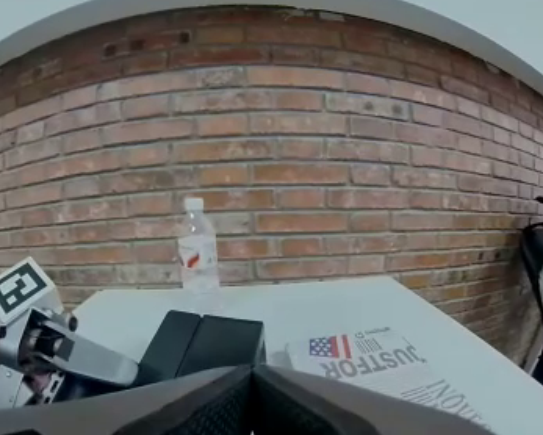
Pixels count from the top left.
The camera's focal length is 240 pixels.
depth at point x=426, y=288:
654 mm
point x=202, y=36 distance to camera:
507 mm
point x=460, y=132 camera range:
616 mm
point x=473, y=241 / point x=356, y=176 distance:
493 mm
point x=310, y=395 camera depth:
72 mm
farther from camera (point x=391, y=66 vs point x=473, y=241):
Point x=473, y=241
